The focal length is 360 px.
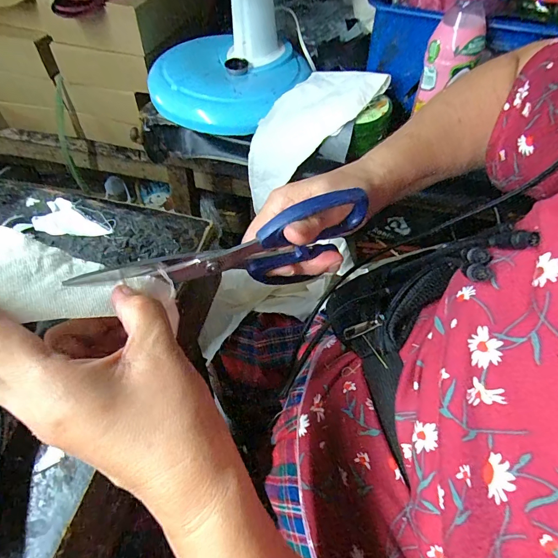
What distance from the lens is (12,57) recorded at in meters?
0.722

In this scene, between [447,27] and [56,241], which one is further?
[447,27]

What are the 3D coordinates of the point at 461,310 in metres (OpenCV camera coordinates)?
(0.110, 0.020, 0.226)

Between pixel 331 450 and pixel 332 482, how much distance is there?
21mm

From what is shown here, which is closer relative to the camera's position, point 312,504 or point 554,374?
point 554,374

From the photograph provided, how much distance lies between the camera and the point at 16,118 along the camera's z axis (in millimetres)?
884

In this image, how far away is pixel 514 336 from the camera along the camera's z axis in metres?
0.199

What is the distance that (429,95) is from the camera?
470 mm

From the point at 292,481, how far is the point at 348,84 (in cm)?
51.8

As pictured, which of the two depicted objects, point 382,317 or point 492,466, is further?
point 382,317

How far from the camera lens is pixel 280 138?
0.551m

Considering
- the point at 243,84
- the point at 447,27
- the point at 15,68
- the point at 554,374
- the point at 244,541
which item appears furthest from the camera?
the point at 15,68

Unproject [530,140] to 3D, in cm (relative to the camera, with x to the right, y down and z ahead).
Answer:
(18.2, -10.1, 27.6)

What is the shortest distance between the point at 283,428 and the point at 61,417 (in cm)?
21.4

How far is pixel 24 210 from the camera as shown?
33.5cm

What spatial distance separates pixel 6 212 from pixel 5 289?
218mm

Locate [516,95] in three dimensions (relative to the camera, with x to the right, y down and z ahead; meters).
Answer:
(0.191, -0.148, 0.304)

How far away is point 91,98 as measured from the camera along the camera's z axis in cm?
75.6

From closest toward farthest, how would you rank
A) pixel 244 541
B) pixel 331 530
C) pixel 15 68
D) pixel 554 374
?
pixel 244 541 → pixel 554 374 → pixel 331 530 → pixel 15 68

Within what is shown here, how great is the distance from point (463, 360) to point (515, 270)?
0.206 ft

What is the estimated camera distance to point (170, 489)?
0.145 m

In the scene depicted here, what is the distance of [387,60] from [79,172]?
837mm

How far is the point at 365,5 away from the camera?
64.8 cm
